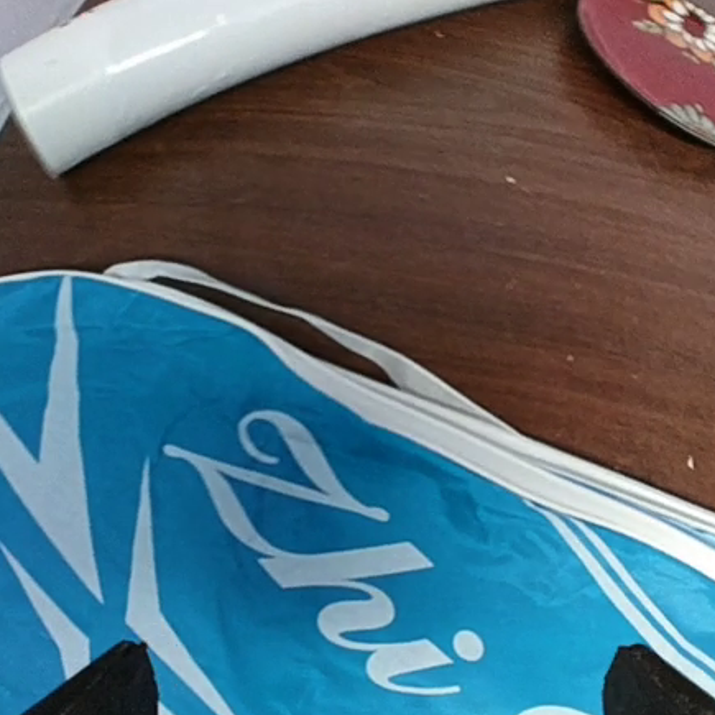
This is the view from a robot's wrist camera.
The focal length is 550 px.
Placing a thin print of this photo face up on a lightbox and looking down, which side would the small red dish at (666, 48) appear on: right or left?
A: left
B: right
B
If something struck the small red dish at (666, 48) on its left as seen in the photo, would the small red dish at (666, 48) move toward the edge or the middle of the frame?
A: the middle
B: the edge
B
